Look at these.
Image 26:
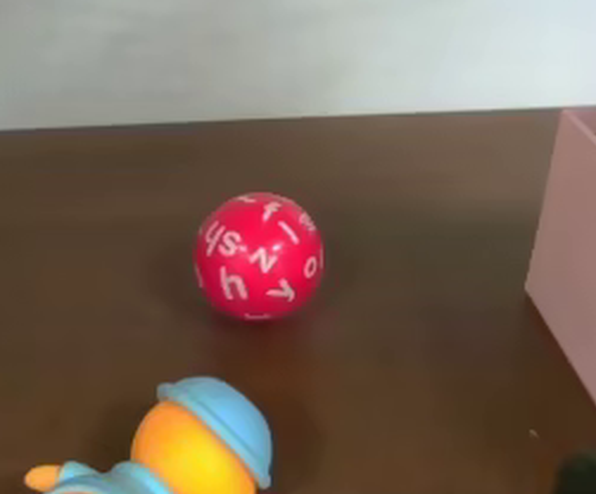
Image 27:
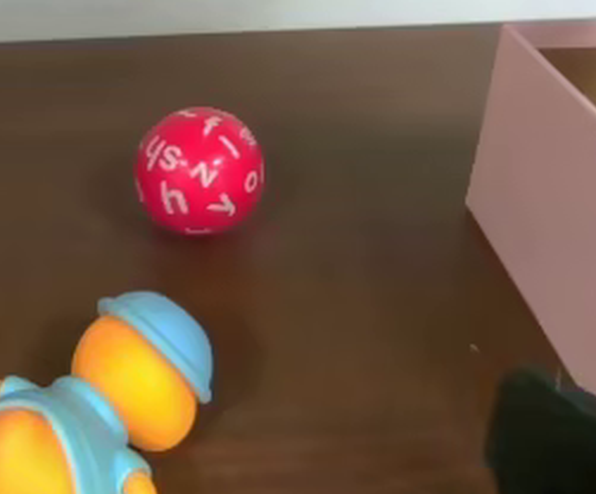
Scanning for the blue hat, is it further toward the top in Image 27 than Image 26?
Yes

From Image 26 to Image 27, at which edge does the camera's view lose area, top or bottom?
Top

